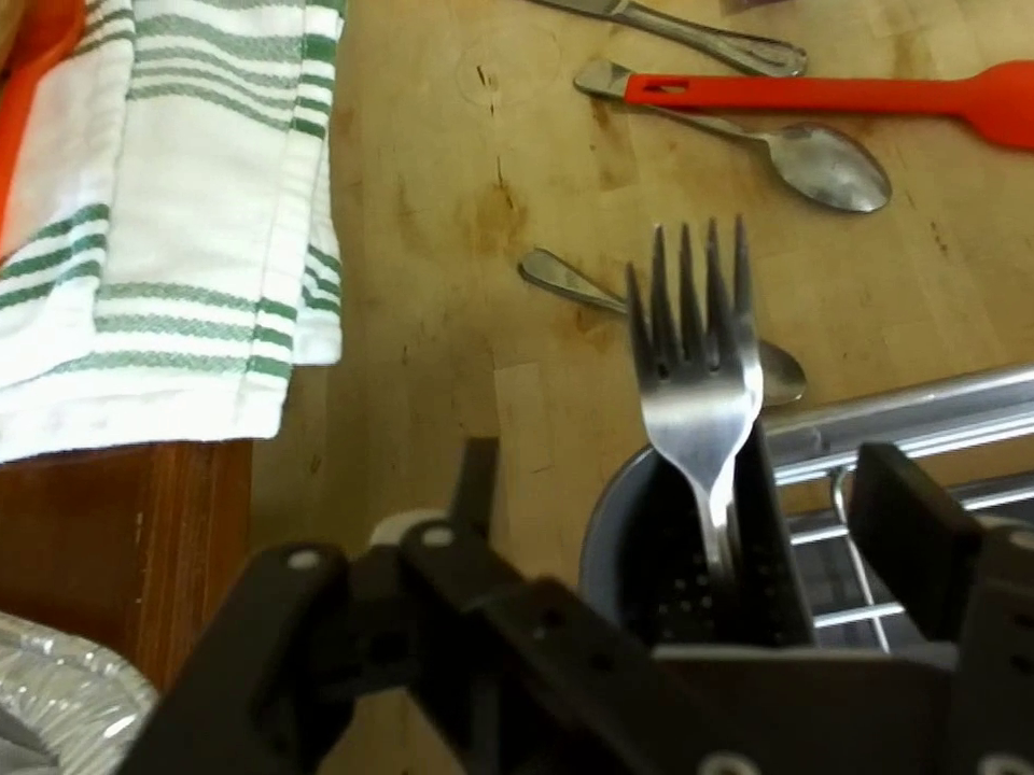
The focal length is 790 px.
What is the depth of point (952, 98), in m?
0.398
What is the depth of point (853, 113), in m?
0.418
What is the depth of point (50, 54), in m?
0.307
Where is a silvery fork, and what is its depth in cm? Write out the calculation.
Pixel: (699, 375)
Opposite edges: (646, 426), (758, 412)
Apparent size = sqrt((758 - 646)^2 + (426 - 412)^2) = 113 px
Physical size: about 2.8 cm
Distance = focal length * physical size / apparent size = 790 * 2.8 / 113 = 19.6 cm
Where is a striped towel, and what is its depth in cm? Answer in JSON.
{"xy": [211, 308], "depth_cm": 26.6}
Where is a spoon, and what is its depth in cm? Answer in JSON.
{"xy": [828, 168], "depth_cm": 39.5}
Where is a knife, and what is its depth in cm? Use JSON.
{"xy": [757, 55], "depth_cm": 44.3}
